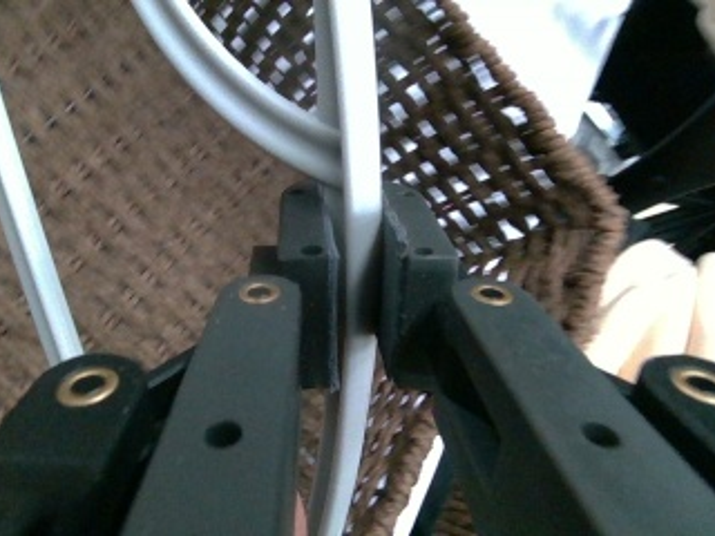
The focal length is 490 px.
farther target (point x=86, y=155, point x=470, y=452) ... point x=86, y=155
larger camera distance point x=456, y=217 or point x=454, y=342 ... point x=456, y=217
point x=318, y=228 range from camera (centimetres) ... 9.6
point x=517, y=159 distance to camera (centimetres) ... 19.9
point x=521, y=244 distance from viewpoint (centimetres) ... 22.2
